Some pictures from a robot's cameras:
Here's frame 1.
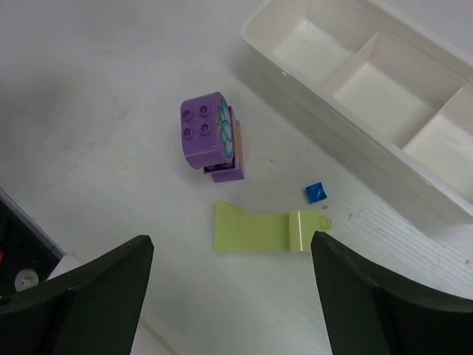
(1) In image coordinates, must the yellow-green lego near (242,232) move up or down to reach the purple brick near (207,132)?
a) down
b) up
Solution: b
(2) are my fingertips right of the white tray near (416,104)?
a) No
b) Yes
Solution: a
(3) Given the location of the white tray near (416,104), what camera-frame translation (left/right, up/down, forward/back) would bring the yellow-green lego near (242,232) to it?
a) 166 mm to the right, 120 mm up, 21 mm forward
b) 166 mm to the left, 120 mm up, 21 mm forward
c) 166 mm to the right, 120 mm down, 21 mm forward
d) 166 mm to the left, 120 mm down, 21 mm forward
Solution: a
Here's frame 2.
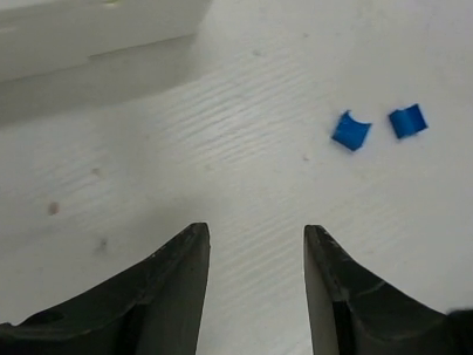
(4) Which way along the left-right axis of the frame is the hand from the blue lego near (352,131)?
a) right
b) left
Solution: b
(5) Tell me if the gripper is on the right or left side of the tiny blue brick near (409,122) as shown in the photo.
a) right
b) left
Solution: b
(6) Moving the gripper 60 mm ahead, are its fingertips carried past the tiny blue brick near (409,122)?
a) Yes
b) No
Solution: b
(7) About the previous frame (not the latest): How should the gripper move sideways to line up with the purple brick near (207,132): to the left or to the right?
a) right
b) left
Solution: b
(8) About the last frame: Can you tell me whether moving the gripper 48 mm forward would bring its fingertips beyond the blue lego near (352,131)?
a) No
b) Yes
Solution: a
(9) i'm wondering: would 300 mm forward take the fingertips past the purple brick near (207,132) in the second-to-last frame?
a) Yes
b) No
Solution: a
